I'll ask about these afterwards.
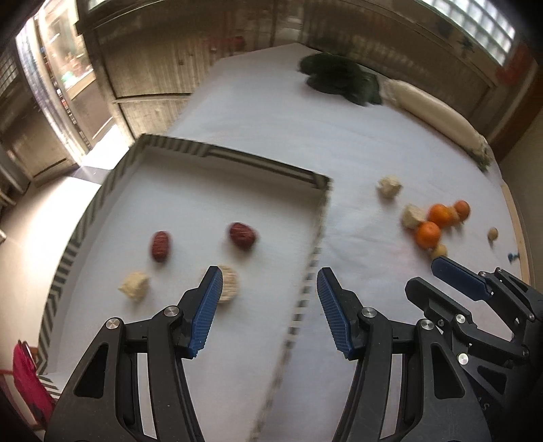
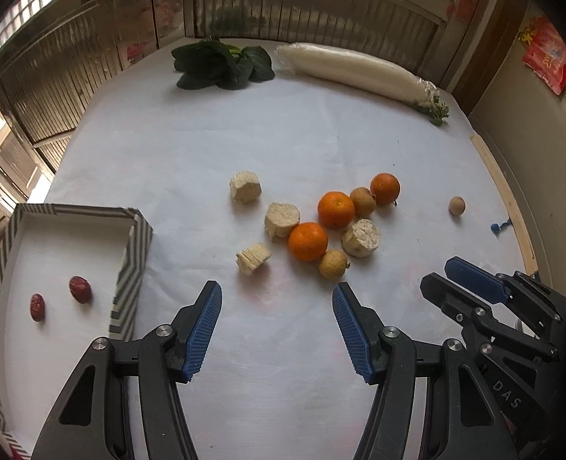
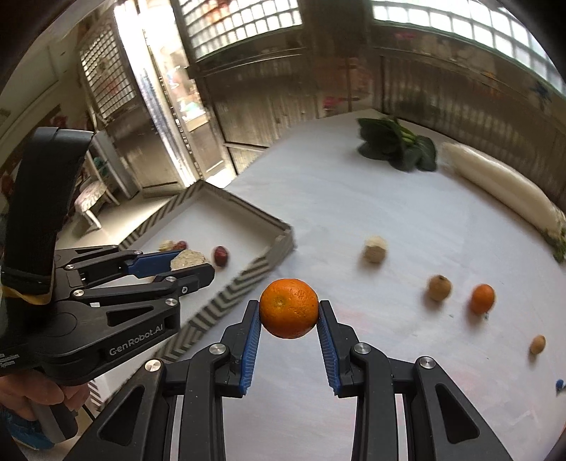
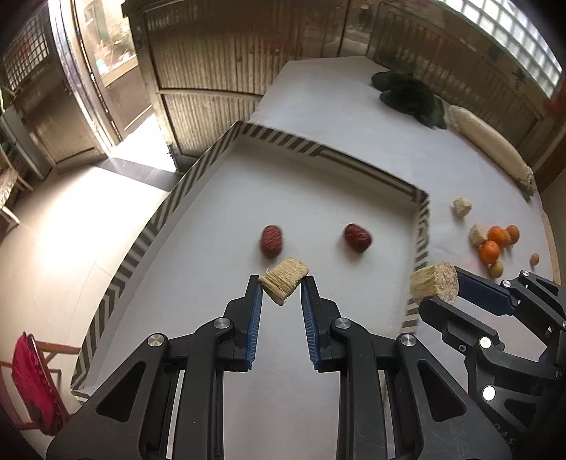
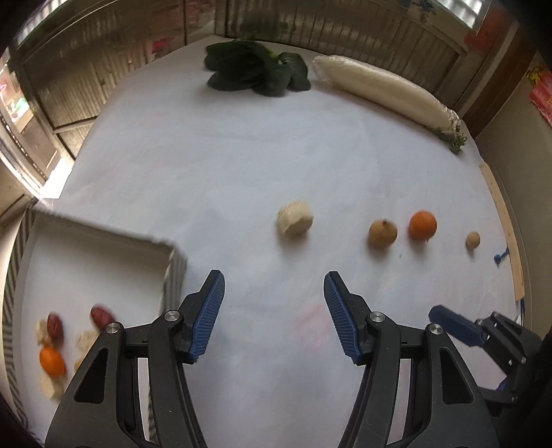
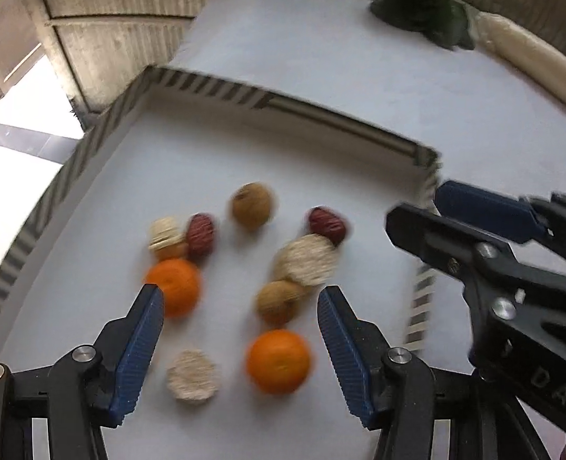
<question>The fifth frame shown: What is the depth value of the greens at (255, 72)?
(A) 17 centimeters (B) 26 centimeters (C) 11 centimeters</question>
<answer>B</answer>
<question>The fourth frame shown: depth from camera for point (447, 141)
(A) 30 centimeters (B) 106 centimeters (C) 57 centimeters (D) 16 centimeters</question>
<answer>A</answer>
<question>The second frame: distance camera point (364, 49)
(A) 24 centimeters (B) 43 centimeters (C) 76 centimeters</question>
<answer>B</answer>
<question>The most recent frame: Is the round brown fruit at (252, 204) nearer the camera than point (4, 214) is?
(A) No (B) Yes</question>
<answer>B</answer>
